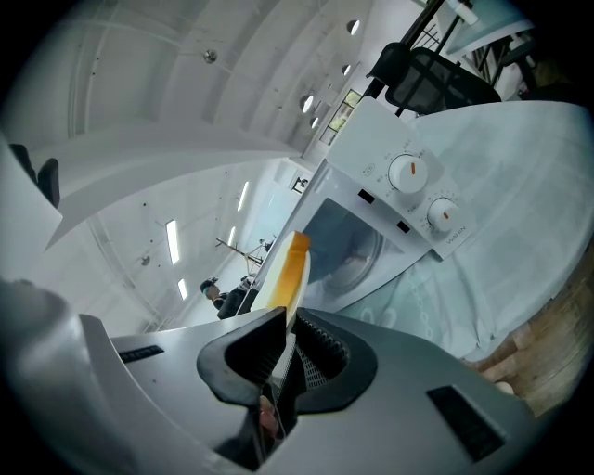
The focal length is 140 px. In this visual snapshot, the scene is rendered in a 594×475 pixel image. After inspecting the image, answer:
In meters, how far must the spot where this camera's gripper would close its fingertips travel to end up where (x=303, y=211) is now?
0.138

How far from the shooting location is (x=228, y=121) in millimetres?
2364

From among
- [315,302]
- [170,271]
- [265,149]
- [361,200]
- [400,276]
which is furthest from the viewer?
[170,271]

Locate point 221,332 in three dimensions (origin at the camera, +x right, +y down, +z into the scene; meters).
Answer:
(-0.040, 0.050, 0.062)

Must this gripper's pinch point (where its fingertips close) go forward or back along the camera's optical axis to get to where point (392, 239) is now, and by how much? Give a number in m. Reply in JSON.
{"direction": "forward", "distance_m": 0.092}

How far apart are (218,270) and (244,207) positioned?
2.725m

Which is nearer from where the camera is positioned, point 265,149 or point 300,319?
point 300,319

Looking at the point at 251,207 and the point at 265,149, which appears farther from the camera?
the point at 251,207

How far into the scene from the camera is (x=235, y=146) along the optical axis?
1.863 m

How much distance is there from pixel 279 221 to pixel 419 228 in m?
5.235

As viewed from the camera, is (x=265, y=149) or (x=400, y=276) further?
(x=265, y=149)

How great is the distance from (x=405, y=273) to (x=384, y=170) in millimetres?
217

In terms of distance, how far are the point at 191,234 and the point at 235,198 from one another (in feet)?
6.651

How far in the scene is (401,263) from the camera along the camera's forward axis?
0.717ft

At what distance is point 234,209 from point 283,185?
209.9 cm

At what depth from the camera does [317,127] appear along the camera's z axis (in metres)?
4.719

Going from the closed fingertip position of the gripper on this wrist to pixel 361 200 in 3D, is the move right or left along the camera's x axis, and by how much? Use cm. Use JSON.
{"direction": "right", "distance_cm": 9.6}

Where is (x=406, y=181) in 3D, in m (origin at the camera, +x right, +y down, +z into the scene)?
(0.107, -0.056, 0.110)

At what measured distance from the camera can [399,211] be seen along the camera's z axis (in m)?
0.144

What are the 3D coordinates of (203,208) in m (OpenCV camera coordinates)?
(-2.721, -0.908, 3.680)

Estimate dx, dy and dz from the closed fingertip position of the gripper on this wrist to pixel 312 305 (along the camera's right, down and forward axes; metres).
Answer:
(0.054, 0.139, 0.273)

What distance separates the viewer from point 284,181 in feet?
15.958

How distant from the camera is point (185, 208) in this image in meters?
2.987

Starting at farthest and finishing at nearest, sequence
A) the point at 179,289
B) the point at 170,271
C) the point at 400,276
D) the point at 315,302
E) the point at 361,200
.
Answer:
1. the point at 179,289
2. the point at 170,271
3. the point at 315,302
4. the point at 400,276
5. the point at 361,200

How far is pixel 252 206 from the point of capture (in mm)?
5384

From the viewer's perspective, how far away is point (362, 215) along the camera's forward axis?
0.621 feet

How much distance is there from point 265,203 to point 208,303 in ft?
14.199
